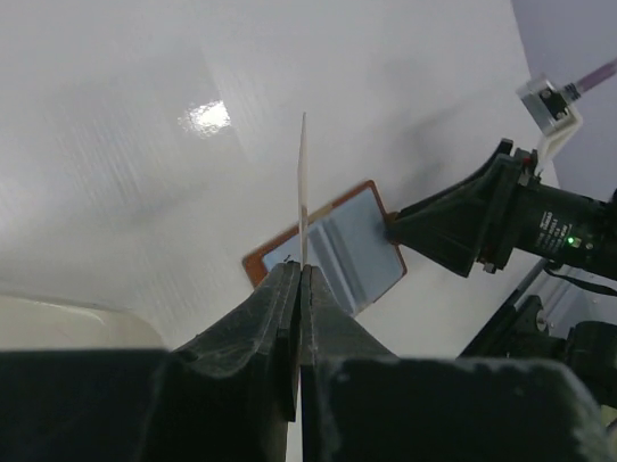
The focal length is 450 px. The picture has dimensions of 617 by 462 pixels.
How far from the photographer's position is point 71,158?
0.271 m

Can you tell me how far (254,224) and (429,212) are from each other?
0.476ft

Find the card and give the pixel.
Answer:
(303, 172)

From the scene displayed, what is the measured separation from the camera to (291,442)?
60mm

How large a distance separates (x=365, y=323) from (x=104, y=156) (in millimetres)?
264

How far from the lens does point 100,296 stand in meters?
0.279

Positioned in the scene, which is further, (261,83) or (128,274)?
(261,83)

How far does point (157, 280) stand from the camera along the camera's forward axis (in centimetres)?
30.1

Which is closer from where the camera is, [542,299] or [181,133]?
[181,133]

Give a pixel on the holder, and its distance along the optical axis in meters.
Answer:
(338,254), 0.386 meters

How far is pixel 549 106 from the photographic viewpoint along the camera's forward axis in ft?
1.053

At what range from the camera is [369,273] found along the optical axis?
410 mm

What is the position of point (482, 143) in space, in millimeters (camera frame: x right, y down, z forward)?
(218, -109, 554)

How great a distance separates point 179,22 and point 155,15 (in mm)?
17

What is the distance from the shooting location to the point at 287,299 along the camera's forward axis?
10.8 cm

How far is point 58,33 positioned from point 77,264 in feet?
0.467

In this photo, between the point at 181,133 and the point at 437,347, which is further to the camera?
the point at 437,347

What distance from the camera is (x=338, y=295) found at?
38.7 centimetres

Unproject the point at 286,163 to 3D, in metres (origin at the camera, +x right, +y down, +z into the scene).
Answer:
(-0.018, -0.055, 0.367)
